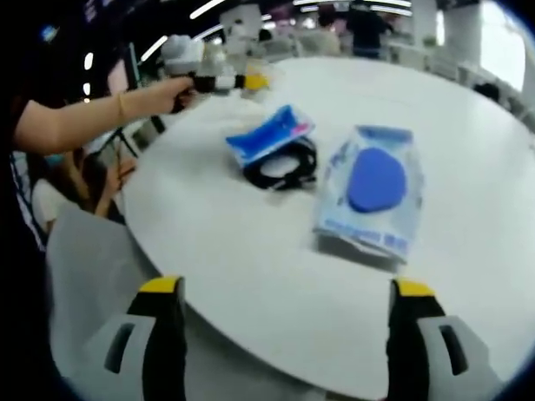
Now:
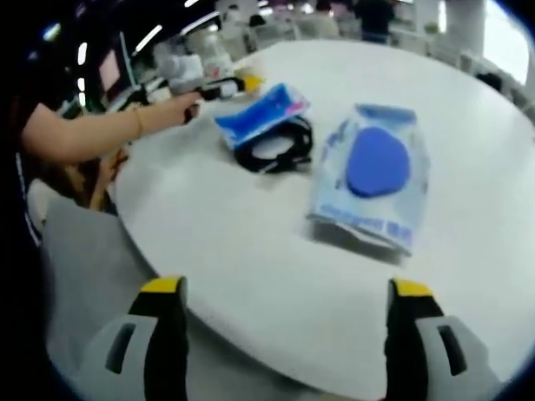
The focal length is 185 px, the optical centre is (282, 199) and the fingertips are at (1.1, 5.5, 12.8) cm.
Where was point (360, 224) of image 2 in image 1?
[360, 237]
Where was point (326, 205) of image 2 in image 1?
[329, 219]
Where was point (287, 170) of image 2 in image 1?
[294, 187]
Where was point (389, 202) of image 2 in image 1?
[386, 216]
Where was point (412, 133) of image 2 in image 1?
[409, 152]
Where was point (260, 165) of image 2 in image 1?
[268, 182]
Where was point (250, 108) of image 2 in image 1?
[259, 128]
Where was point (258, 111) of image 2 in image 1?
[266, 131]
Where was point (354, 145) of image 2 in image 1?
[355, 164]
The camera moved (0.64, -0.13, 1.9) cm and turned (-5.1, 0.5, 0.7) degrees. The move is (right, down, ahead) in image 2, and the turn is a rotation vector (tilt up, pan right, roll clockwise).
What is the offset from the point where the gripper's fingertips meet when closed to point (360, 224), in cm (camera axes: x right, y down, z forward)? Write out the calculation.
Match in image 1: (360, 237)
Lens distortion: small
Corrected for the turn = (360, 237) rotated by (5.1, -0.5, -0.7) degrees = (357, 219)
Shift in y = 219 - 224 = -5 px, too small to triangulate
Depth: about 14.4 cm
Right of the camera: about 6.4 cm
Down from the camera: about 2.1 cm
From the fingertips = (right, down, depth) - fingertips = (6.4, 2.1, 14.4) - (1.1, 5.5, 12.8) = (5.3, -3.4, 1.6) cm
Between the fingers? no
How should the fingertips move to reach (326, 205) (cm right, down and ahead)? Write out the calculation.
Match in image 1: (329, 219)
Lens distortion: small
Corrected for the turn = (329, 219) rotated by (5.1, -0.5, -0.7) degrees = (327, 202)
Shift in y = 202 - 205 = -3 px, too small to triangulate
Depth: about 16.8 cm
Right of the camera = (x - centre x) * depth / focal length = (326 - 282) * 16.8 / 185 = 4.0 cm
Down from the camera = (y - centre y) * depth / focal length = (205 - 199) * 16.8 / 185 = 0.5 cm
From the fingertips = (right, down, depth) - fingertips = (4.0, 0.5, 16.8) - (1.1, 5.5, 12.8) = (2.9, -5.0, 4.0) cm
Between the fingers? no
